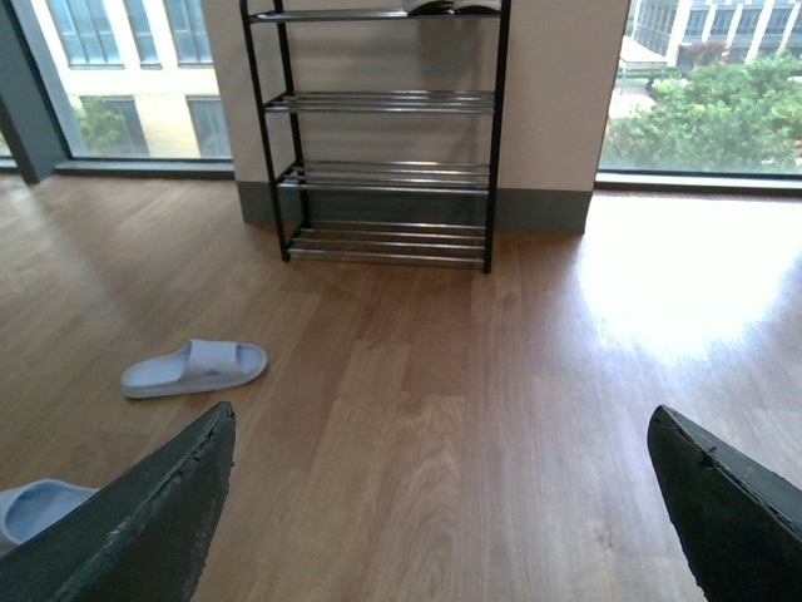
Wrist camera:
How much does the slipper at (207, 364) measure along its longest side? 9.8 inches
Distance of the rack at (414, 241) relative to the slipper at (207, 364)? 25.4 inches
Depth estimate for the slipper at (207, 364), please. 34.0 inches
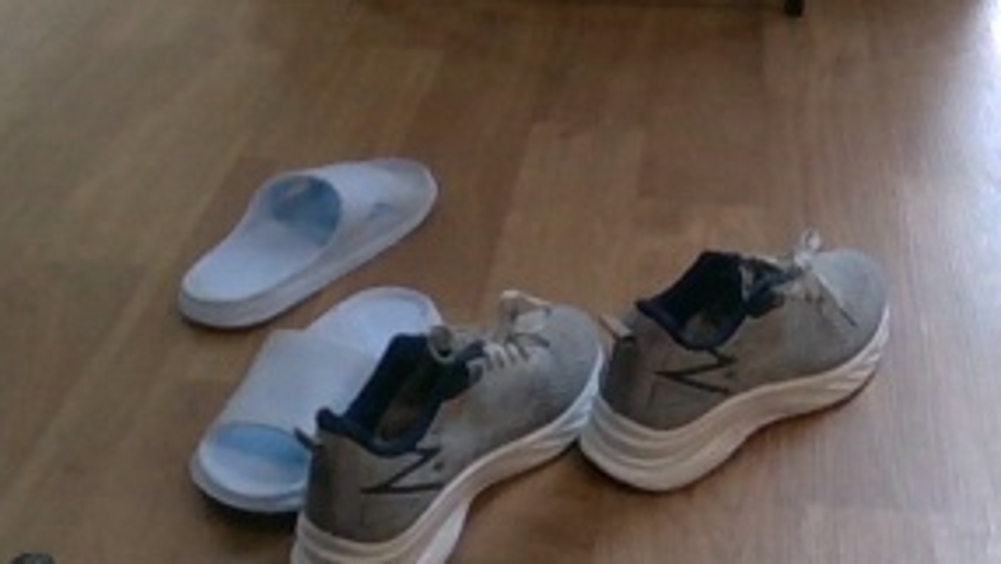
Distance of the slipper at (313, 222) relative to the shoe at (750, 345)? 14.8 inches
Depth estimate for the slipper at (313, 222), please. 42.1 inches
